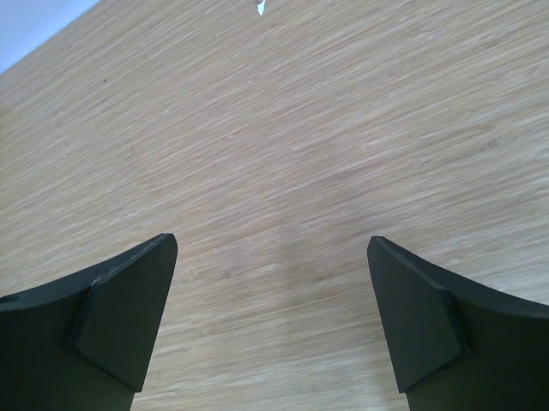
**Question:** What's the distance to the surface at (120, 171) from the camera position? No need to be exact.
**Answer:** approx. 363 mm

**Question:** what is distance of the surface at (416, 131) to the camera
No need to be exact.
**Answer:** approx. 239 mm

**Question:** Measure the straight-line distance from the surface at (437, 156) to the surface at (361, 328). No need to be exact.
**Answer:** approx. 127 mm

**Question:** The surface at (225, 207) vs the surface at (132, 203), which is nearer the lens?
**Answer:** the surface at (225, 207)

